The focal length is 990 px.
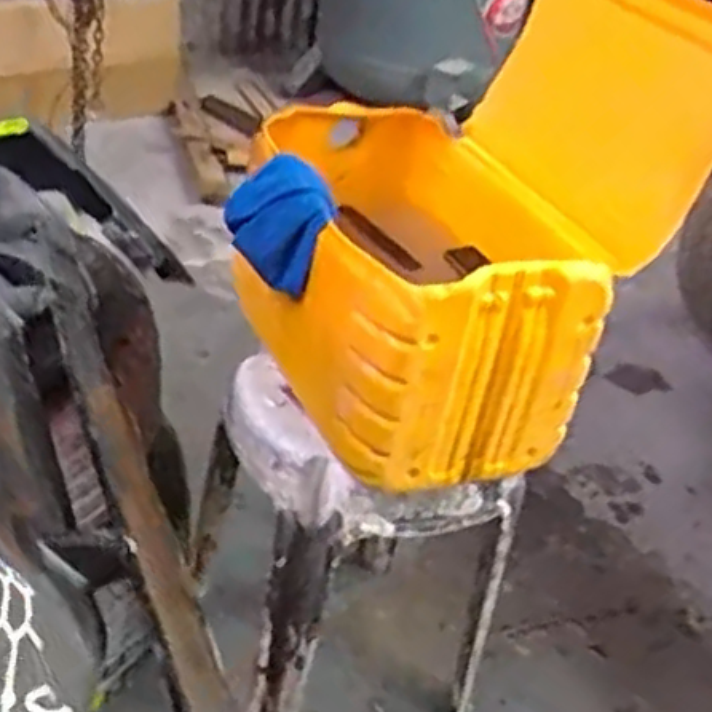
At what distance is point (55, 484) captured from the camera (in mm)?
697

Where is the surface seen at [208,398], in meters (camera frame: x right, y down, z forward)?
(-0.301, 0.087, 2.000)

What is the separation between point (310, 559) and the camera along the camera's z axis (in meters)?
1.032

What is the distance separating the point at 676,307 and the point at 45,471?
5.597ft

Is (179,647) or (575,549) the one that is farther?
(575,549)

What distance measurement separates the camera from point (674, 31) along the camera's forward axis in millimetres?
941

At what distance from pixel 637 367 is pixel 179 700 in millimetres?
1883

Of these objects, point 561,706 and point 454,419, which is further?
point 561,706

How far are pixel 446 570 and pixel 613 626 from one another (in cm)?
26.3

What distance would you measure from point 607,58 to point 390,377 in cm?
42.9

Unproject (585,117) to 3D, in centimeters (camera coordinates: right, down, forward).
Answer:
(24.7, -25.9, 112.7)

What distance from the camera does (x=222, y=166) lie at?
268.6 centimetres

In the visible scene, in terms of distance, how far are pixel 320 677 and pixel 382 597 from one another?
0.790 ft

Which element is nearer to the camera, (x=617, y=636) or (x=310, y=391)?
(x=310, y=391)

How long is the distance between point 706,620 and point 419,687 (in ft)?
1.583

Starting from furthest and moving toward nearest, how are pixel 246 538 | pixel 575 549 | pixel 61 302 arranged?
pixel 575 549 > pixel 246 538 > pixel 61 302

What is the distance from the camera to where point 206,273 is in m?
2.208

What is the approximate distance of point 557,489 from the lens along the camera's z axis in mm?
1748

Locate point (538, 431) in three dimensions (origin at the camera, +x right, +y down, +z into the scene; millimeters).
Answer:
(172, 73, 959)

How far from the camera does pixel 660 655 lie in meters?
1.444

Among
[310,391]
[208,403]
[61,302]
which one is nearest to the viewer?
[61,302]

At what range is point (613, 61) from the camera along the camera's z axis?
3.417ft

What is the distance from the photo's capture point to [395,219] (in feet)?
3.996
